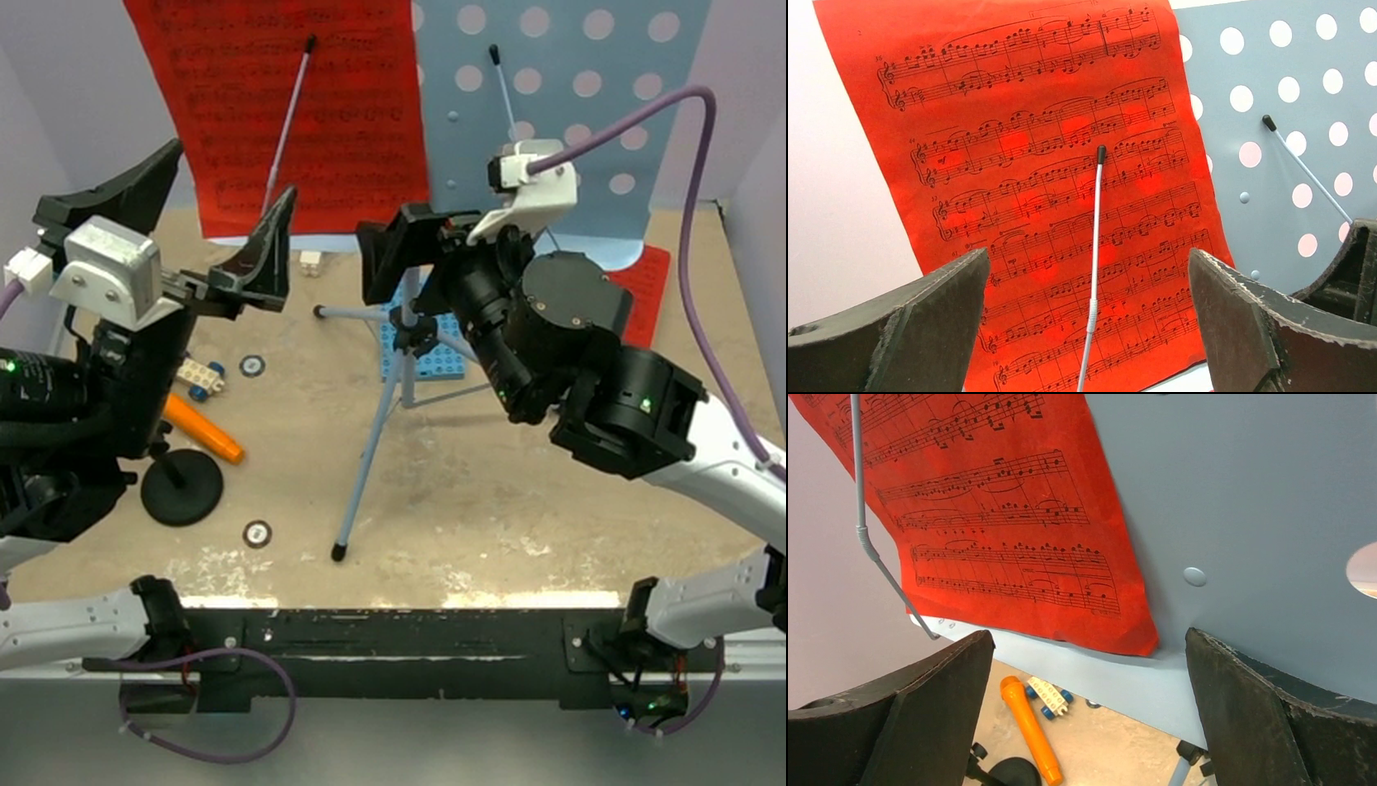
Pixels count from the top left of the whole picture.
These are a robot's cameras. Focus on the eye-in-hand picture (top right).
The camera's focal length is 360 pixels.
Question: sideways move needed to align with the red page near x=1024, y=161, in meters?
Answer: left by 0.045 m

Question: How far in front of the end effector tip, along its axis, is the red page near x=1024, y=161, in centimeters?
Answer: about 9.0 cm

